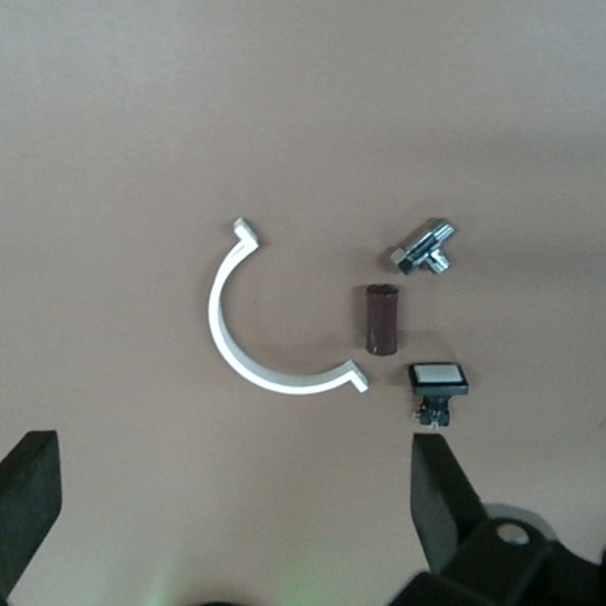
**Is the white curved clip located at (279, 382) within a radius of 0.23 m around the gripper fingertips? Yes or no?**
no

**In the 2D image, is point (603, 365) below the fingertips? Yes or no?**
no

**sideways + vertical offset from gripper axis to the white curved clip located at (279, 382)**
right by 0.016 m; down by 0.109 m

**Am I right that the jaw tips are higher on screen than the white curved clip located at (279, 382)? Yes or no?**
no

